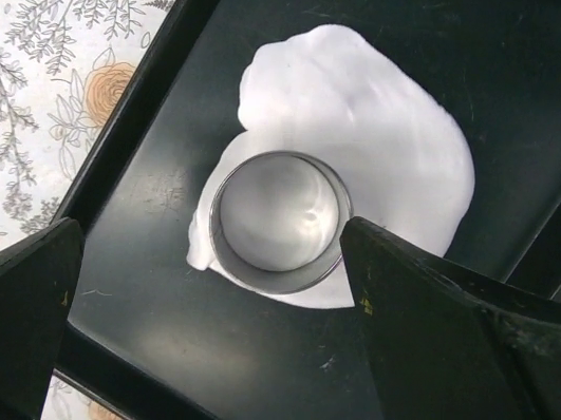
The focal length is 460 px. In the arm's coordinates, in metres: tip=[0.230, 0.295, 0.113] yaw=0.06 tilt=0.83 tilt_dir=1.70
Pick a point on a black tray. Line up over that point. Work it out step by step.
Black tray: pixel (530, 58)
Spot straight below the gripper: (228, 196)
Offset right in the picture: about 0.160 m
Offset up in the picture: about 0.074 m
Picture right, in the arm's axes = (cos(yaw), sin(yaw)) = (cos(0.06), sin(0.06)) = (0.998, 0.060)
Picture up, in the arm's axes = (-sin(yaw), cos(yaw)) = (-0.060, 0.998)
Move = offset right * picture right + offset up * picture up = 0.160 * (0.998, 0.060) + 0.074 * (-0.060, 0.998) = (0.155, 0.083) m
New position = tip + move = (0.230, 0.295) + (0.155, 0.083) = (0.385, 0.378) m
Length of the move = sqrt(0.155^2 + 0.083^2) = 0.176 m
Lined up before the move (within 0.02 m)? 0.176 >= 0.02, so no
